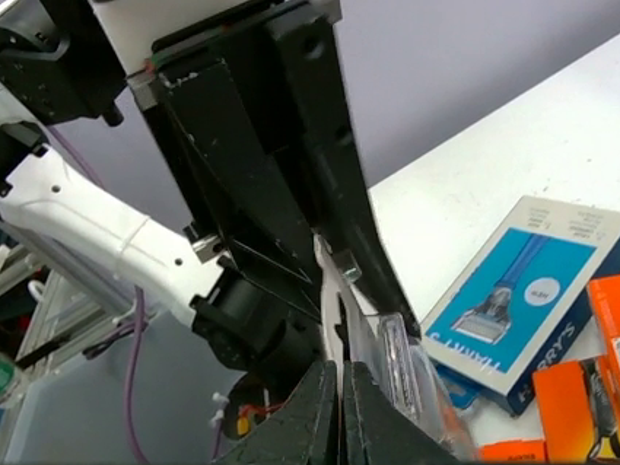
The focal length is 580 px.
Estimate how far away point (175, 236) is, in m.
0.513
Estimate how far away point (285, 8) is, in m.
0.189
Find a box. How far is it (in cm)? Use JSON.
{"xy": [514, 312], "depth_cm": 46.9}
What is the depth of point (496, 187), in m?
0.635
